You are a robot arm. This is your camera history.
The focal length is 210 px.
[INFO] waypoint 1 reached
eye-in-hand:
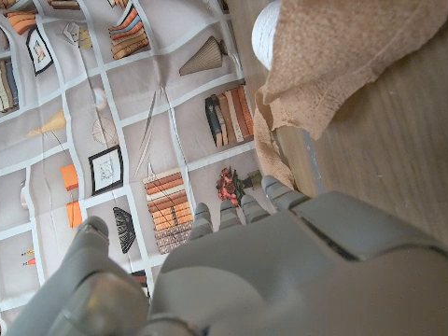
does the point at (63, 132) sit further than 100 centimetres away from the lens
no
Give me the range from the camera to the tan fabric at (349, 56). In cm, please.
~10.8 centimetres
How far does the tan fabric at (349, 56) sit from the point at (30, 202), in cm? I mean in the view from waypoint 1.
~74.5 centimetres
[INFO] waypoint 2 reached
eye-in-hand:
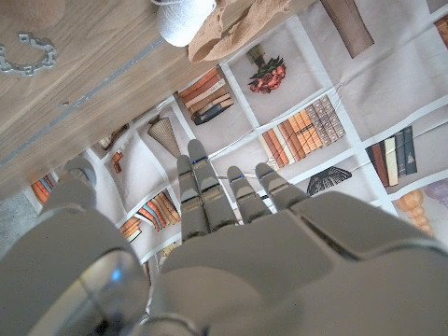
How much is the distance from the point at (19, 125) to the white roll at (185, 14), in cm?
~32.8 centimetres
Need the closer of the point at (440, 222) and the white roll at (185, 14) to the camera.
the white roll at (185, 14)
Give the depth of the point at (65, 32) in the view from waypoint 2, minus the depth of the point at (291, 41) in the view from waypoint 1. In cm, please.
9.8 centimetres
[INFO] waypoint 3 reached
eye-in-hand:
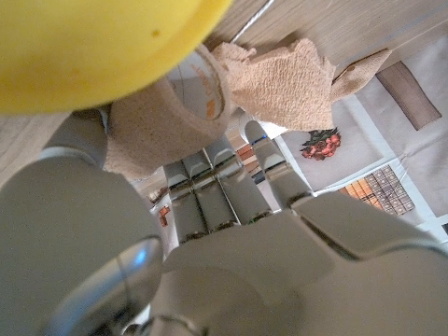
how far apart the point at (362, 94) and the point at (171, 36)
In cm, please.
~62.7 centimetres
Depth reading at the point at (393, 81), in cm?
~54.6 centimetres
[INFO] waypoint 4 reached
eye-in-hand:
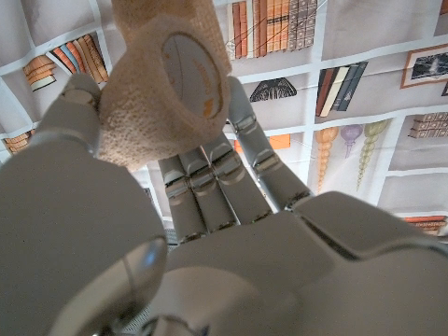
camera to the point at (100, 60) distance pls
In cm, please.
~49.7 centimetres
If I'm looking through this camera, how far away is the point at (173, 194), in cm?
~12.1 centimetres
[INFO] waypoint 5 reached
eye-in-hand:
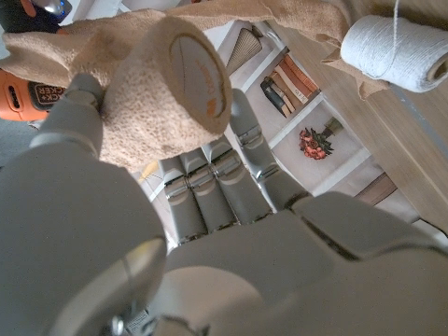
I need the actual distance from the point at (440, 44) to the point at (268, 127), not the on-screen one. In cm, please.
~42.8 centimetres
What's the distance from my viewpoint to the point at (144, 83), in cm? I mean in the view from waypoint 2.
~42.8 centimetres
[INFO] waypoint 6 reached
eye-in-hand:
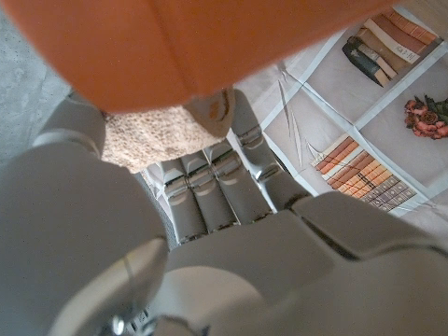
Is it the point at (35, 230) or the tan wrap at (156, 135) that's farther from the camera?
the tan wrap at (156, 135)
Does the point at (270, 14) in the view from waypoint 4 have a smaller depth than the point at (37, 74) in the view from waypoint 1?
yes
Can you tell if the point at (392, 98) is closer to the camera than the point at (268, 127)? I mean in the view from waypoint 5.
yes
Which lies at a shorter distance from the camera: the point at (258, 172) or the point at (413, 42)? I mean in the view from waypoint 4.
the point at (258, 172)
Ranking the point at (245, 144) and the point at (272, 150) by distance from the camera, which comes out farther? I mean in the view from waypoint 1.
the point at (245, 144)
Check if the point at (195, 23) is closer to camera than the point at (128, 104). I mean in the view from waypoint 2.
yes
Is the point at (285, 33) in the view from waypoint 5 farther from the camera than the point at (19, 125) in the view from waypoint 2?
yes
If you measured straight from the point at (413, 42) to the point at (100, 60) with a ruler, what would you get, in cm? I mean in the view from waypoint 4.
~71.2 centimetres
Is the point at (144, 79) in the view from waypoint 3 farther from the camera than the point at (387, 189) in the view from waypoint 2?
no
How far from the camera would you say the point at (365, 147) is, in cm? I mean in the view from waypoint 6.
~53.8 centimetres
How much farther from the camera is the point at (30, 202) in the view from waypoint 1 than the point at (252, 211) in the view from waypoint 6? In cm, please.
41.0 centimetres
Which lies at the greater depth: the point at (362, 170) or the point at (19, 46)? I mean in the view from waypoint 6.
the point at (19, 46)
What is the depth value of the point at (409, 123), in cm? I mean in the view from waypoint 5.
~38.7 centimetres
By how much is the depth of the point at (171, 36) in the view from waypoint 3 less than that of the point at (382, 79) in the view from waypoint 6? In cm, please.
46.3 centimetres
